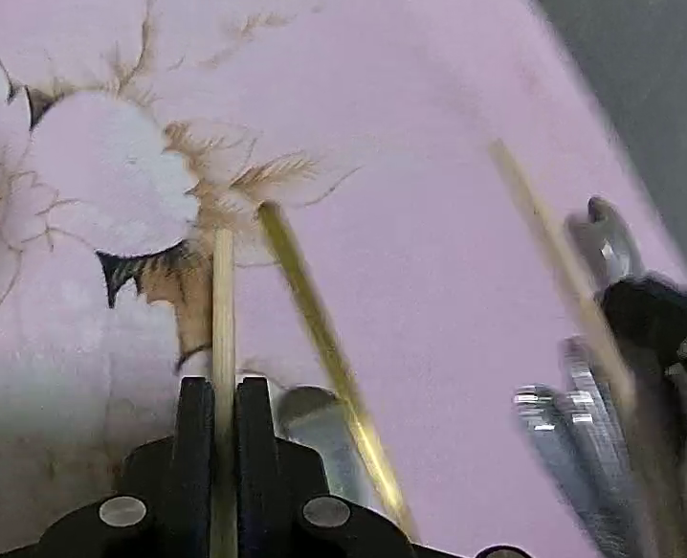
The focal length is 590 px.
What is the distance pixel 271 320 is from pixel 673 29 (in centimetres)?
73.1

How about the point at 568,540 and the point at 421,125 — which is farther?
the point at 421,125

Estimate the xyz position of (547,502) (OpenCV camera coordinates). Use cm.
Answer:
(6.2, 6.5, 15.7)

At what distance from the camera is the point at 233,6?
193 millimetres

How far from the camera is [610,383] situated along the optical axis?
0.598 feet

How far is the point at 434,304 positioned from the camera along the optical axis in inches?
6.75

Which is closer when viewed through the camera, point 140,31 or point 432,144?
point 140,31

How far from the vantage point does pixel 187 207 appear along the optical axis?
15.0 centimetres

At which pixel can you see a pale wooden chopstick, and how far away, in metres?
[223,292], 0.144 metres

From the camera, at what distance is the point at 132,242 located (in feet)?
0.453

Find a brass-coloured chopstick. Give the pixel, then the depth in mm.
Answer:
[323,330], 153 mm

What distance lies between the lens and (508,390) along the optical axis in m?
0.168

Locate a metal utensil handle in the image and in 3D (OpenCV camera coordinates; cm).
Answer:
[323,426], at (-0.4, 3.6, 14.3)

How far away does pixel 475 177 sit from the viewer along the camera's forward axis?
0.205 m

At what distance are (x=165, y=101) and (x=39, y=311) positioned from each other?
0.246 feet

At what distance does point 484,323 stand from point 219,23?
13.2 cm

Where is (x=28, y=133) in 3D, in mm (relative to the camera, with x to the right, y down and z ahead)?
(-83, -39, 137)

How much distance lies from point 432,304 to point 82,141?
0.357 ft

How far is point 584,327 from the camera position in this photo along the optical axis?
19.1 cm

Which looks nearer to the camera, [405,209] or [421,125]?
[405,209]
